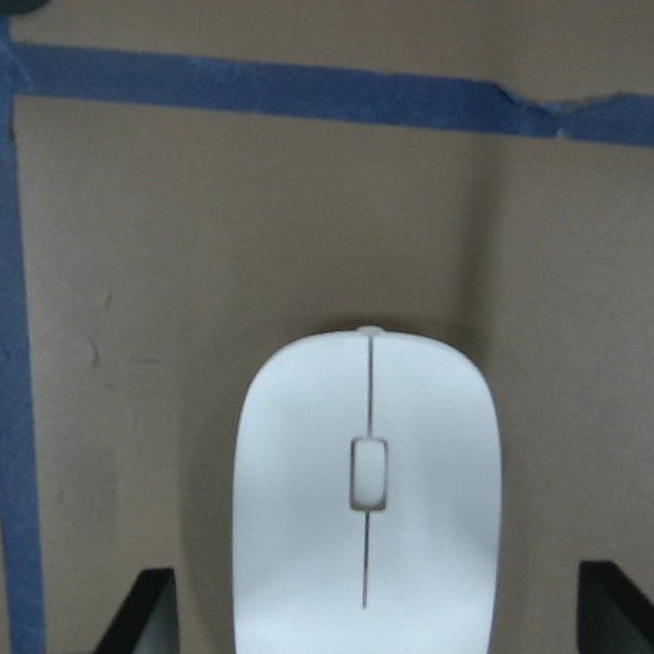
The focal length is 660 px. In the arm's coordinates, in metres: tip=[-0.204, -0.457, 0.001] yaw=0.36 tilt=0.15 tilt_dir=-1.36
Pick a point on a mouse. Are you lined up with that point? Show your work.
Mouse: at (367, 469)
Spot straight below the gripper: (372, 579)
Offset right in the image ≈ -0.001 m
Offset up in the image ≈ 0.035 m
Image right, in the arm's axes = (cos(yaw), sin(yaw)) = (cos(0.36), sin(0.36)) = (0.936, 0.352)
Image up, in the arm's axes = (-sin(yaw), cos(yaw)) = (-0.352, 0.936)
Move = offset right * image right + offset up * image up = -0.001 * (0.936, 0.352) + 0.035 * (-0.352, 0.936) = (-0.013, 0.032) m
Goal = tip + move = (-0.204, -0.457) + (-0.013, 0.032) = (-0.217, -0.425) m
Distance to move = sqrt((-0.013)^2 + 0.032^2) = 0.035 m
Lined up (within 0.02 m)? 0.035 >= 0.02, so no
